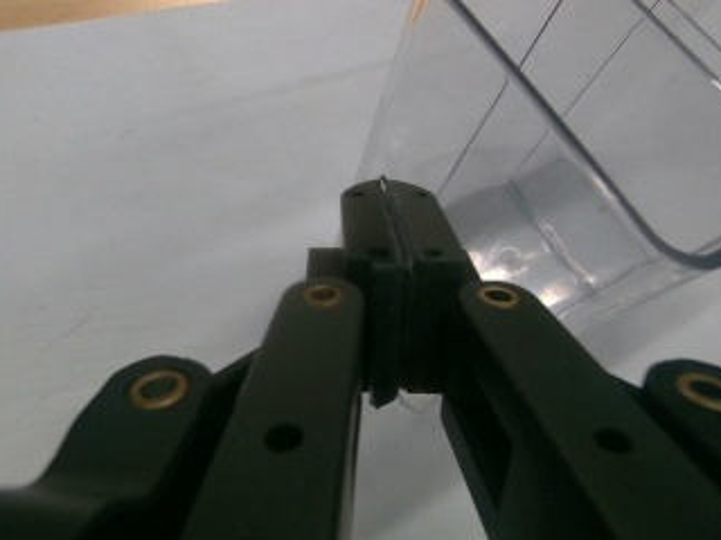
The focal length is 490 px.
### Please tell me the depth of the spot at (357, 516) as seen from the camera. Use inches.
5.1 in

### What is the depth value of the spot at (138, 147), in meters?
0.166 m

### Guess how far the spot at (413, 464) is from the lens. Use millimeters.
139 mm

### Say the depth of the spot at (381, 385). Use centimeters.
9.0 cm

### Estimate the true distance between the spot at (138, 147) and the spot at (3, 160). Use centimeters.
4.1 cm

